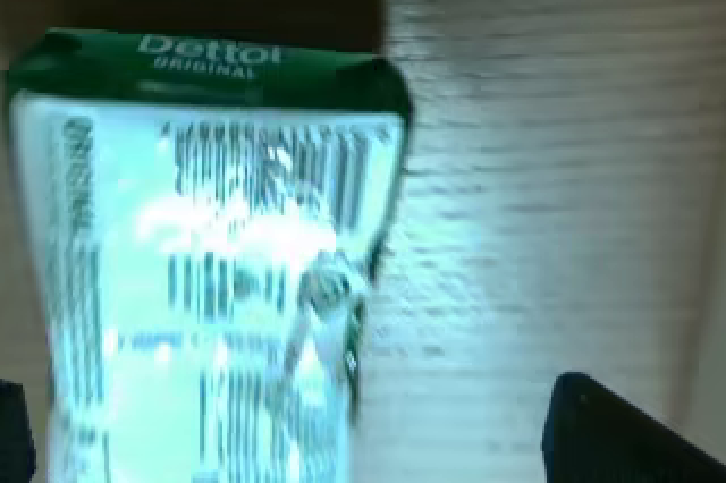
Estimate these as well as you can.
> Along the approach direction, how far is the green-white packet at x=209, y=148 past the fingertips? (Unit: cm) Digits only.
1.5
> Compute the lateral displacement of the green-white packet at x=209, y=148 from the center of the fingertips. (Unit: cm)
left: 0.7
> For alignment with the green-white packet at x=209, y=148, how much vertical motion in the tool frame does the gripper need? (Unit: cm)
up: 3.1
